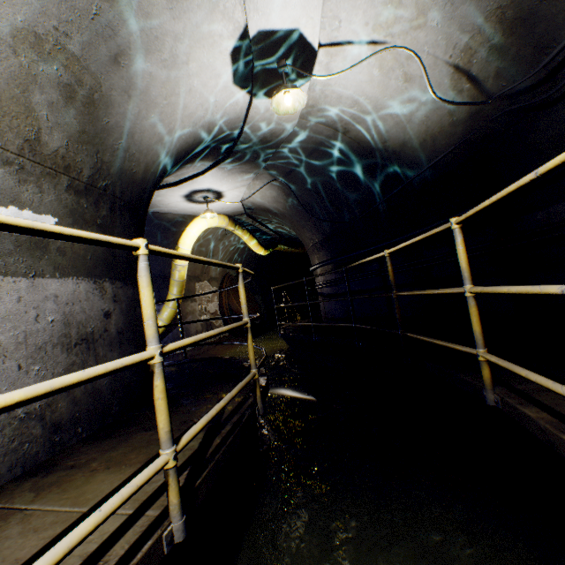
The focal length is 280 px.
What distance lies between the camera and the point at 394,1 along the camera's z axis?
9.20 feet

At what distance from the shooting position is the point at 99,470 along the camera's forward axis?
1.76m

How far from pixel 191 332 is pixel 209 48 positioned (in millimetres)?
8332

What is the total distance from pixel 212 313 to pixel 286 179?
6683mm

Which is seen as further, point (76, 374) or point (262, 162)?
point (262, 162)

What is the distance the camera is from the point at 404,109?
386 cm

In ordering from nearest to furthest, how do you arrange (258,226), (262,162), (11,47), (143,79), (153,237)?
(11,47) → (143,79) → (262,162) → (153,237) → (258,226)

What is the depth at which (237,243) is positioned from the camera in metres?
12.2

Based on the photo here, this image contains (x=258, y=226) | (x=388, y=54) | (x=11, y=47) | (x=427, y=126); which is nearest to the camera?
(x=11, y=47)

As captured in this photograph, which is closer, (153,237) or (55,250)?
(55,250)

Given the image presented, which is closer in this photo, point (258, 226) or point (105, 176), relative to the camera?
point (105, 176)

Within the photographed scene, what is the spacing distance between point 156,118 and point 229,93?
1.17 metres

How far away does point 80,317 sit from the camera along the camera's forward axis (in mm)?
2502

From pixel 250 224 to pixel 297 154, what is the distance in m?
4.88

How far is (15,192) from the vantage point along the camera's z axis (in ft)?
6.85

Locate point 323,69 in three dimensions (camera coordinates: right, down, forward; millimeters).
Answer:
(550, -2857, 3785)

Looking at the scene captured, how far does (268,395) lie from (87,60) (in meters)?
5.49

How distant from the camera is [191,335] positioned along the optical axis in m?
9.80

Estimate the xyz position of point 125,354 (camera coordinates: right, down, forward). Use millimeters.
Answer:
(-1641, 754, 2959)

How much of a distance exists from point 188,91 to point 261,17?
1.11 meters

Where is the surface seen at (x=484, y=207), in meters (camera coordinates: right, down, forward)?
(1.16, -0.43, 1.63)

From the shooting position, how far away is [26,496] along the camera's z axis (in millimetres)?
1604

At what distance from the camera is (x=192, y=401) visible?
2859 millimetres
